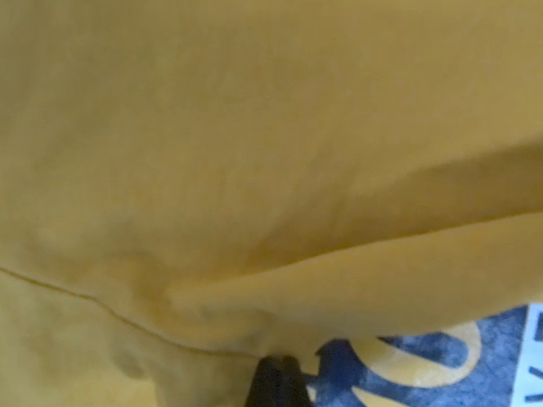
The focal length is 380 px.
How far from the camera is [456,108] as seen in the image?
0.08 m

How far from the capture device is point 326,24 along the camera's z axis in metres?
0.09

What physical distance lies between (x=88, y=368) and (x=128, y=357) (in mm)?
13

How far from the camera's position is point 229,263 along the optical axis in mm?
100

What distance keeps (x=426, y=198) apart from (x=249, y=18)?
5.8 centimetres

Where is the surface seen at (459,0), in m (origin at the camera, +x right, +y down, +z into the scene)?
(0.042, -0.042, 0.079)

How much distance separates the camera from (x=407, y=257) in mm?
88

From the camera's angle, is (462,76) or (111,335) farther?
(111,335)

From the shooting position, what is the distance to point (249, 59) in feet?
0.29

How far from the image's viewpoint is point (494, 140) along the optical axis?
85mm

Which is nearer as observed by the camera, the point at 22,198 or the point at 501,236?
the point at 501,236

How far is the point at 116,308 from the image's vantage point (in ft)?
0.34

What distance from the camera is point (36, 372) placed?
11.4cm

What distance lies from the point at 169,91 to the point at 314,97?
0.04m

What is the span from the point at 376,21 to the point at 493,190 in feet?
0.15

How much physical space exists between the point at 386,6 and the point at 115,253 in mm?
89

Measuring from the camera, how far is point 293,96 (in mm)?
90

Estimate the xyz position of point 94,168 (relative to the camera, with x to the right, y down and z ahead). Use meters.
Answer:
(-0.047, -0.009, 0.100)

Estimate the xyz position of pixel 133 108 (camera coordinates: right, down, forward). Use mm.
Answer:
(-35, -23, 96)
